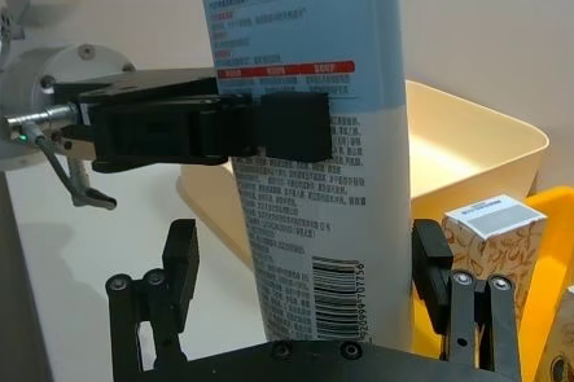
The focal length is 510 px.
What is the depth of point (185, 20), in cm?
85.1
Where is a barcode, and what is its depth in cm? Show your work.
Position in the image: (337, 277)
Endpoints: (315, 299), (364, 296)
Size in pixels = √((364 - 315)² + (299 - 296)²) = 49 px
True size ≈ 1.5 cm
Depth = focal length × true size / size in pixels = 510 × 1.5 / 49 = 15.6 cm
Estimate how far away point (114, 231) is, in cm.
46.3
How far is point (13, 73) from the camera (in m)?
0.253
